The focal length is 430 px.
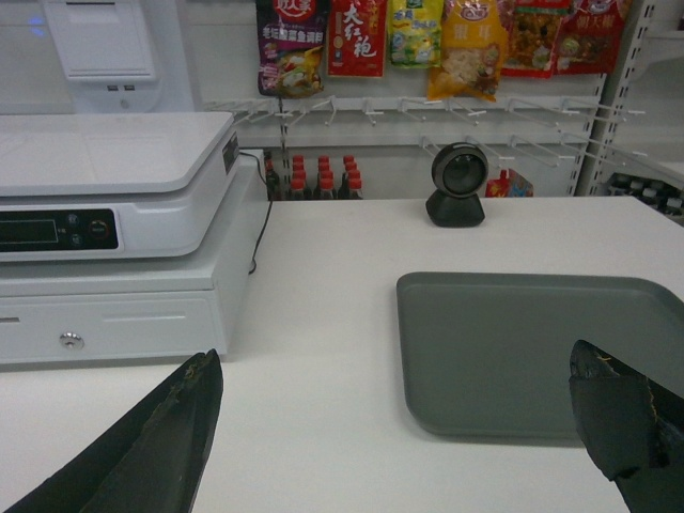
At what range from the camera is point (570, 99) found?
1.176m

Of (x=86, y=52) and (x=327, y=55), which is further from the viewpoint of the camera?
(x=327, y=55)

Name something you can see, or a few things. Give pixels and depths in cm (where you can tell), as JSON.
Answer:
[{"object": "white register", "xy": [108, 214], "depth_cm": 36.2}, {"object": "silver tray", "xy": [534, 342]}]

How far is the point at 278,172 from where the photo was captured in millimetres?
1237

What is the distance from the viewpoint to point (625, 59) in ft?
3.759

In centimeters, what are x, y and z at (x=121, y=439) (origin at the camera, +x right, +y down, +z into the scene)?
(-3.8, 2.9, 7.1)

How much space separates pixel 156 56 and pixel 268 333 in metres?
0.429

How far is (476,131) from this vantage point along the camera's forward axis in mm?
1213

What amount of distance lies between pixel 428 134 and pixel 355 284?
2.550 ft

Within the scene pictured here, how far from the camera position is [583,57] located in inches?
42.76

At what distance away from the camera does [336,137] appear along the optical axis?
1.199m

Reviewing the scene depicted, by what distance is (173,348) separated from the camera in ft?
1.402

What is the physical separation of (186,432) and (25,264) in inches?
16.23

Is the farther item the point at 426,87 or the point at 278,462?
the point at 426,87

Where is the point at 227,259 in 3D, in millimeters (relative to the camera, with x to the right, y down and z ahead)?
(-131, -6, 453)

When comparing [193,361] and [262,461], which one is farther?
[262,461]

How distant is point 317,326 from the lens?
1.626 ft

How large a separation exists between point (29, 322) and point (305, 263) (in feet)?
1.078
